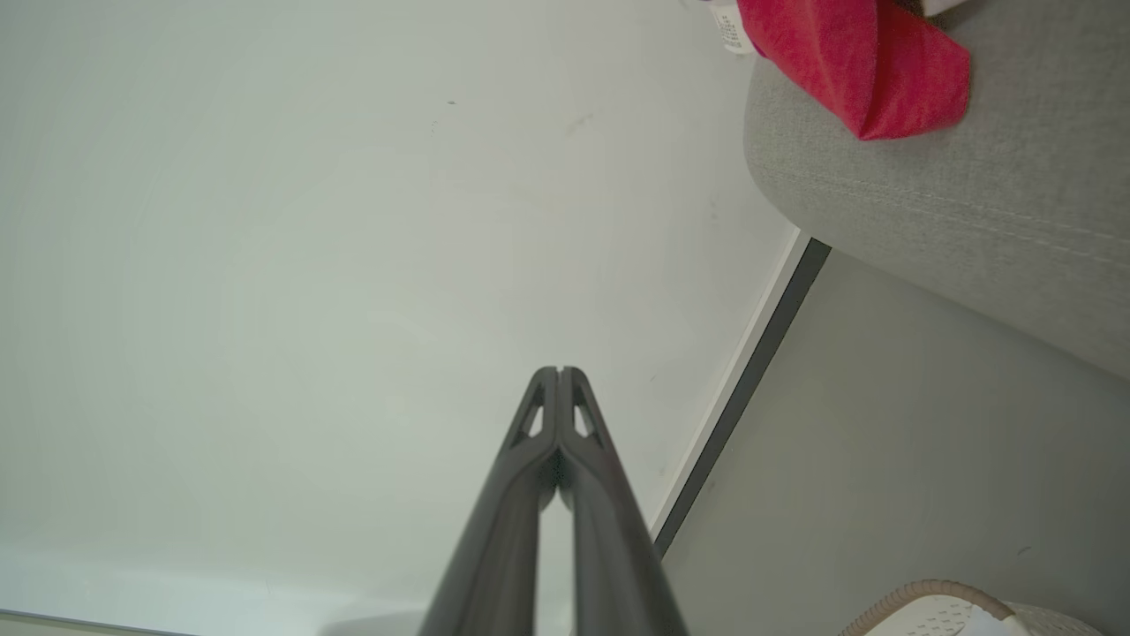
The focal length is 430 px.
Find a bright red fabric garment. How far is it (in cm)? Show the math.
Pixel: (880, 67)
Opposite edges: (780, 69), (968, 69)
Apparent span = 968 - 780 = 188 px
True span: about 7.1 cm
Depth = focal length * true span / apparent span = 430 * 7.1 / 188 = 16.2 cm
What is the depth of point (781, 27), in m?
0.179
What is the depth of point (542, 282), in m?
0.645
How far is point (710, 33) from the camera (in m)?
0.516
